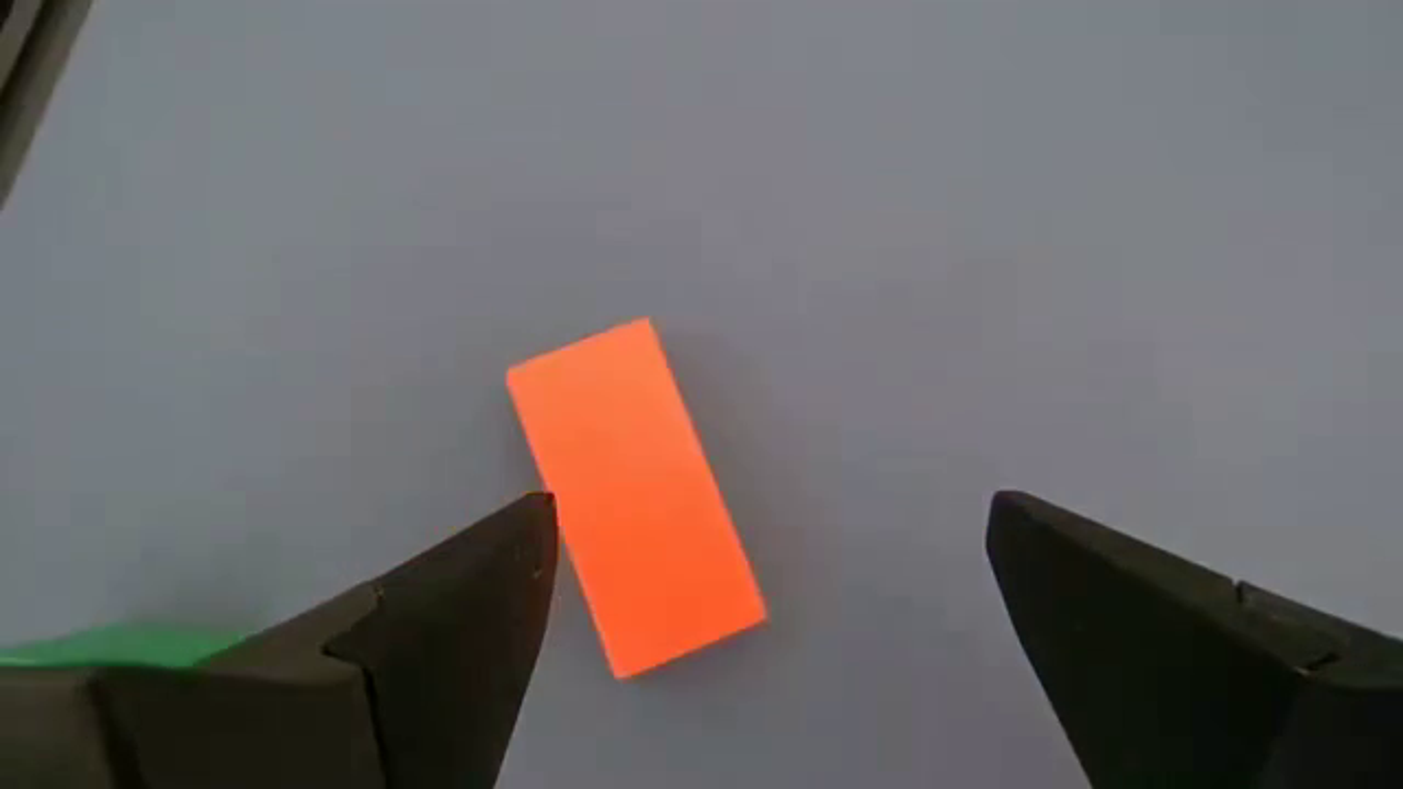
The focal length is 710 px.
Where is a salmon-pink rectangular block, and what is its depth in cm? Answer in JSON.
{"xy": [639, 498], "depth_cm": 12.6}
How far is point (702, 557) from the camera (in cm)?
12.4
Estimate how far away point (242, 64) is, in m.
0.168
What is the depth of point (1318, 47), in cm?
16.4
